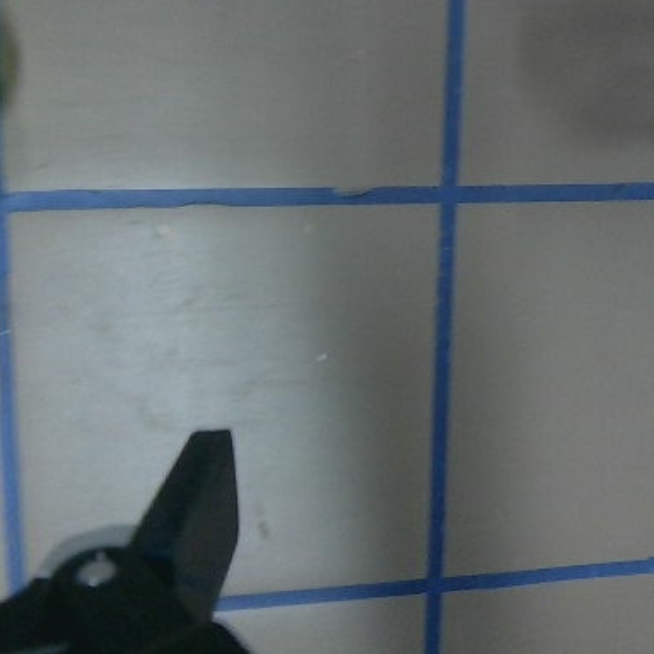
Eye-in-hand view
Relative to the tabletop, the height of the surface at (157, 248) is 0.00m.
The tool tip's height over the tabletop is 0.29m.
